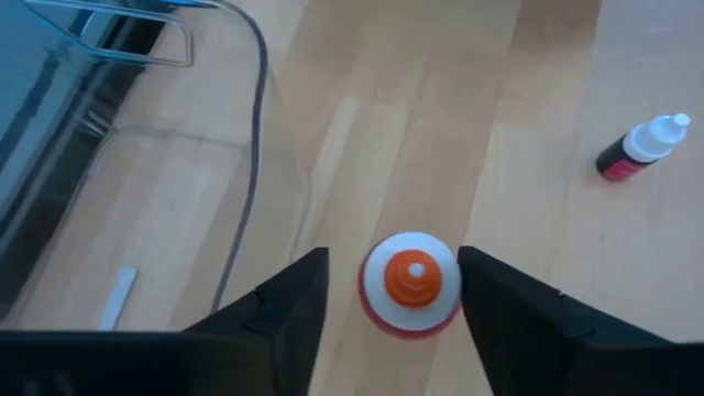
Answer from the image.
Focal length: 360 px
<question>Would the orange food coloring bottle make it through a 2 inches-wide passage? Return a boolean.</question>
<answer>true</answer>
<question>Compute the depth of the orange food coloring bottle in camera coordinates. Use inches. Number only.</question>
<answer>3.7</answer>
